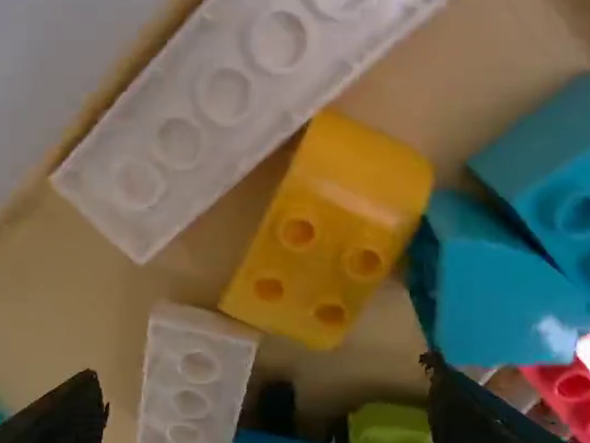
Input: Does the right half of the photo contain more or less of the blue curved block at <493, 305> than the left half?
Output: more
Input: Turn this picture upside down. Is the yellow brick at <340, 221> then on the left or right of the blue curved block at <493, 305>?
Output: right
